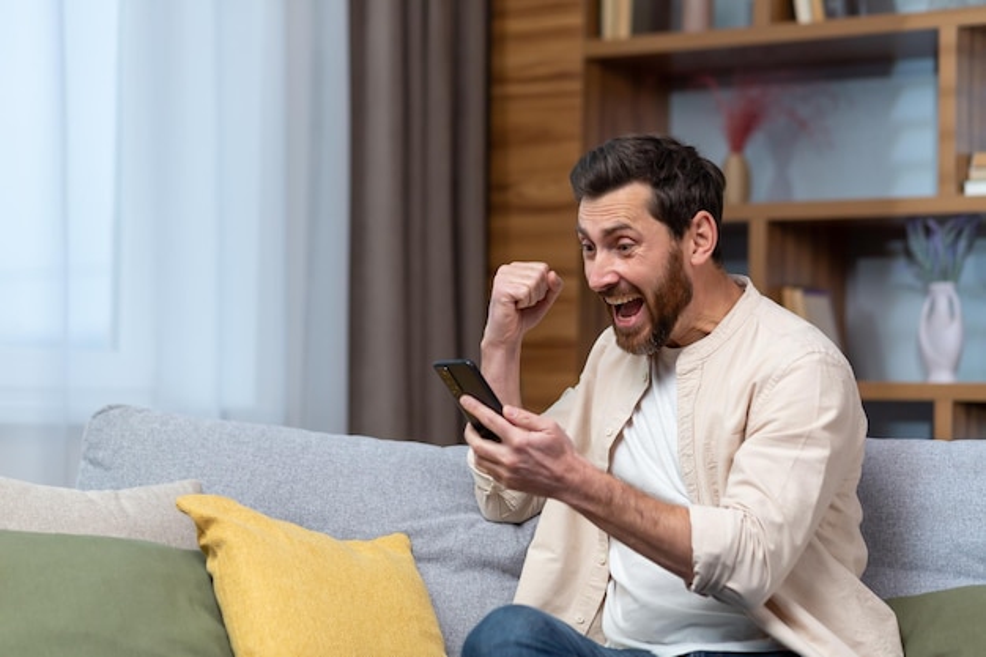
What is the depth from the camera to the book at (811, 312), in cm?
741.4
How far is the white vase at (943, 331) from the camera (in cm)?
725.8
